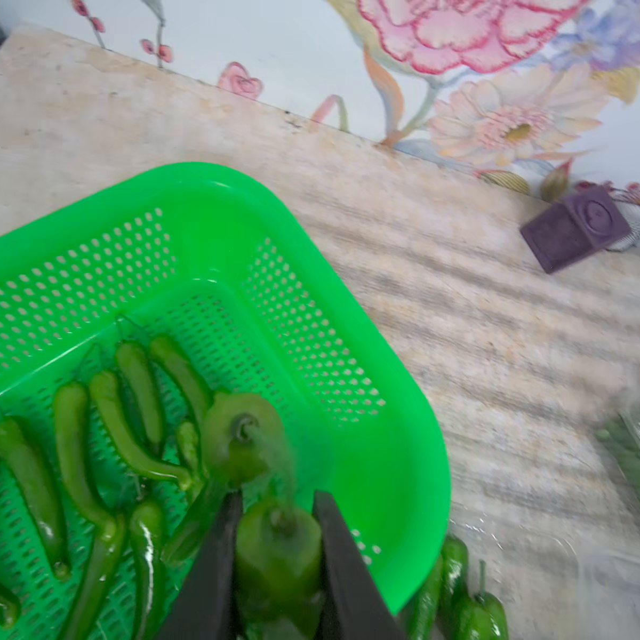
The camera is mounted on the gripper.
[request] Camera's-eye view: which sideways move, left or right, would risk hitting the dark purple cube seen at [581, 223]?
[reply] Right.
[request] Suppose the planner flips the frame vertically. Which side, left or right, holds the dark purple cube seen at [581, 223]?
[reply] Right.
